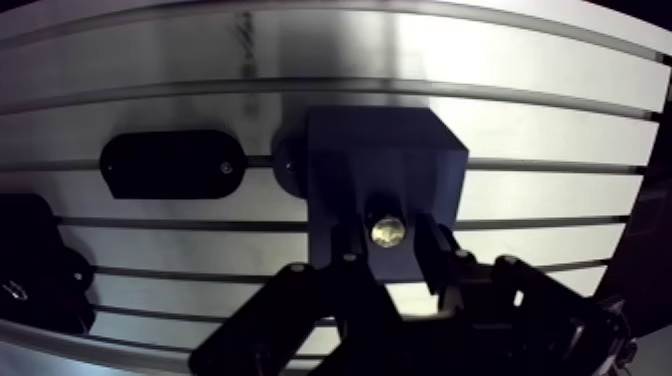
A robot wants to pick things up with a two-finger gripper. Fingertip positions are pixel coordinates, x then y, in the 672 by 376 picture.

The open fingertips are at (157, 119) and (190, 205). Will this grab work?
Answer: Yes

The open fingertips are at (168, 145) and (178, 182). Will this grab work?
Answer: No

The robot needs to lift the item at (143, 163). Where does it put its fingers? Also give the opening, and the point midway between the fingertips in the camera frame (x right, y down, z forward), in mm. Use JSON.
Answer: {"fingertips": [[163, 119], [177, 205]], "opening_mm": 63, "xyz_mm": [-100, -18, 240]}

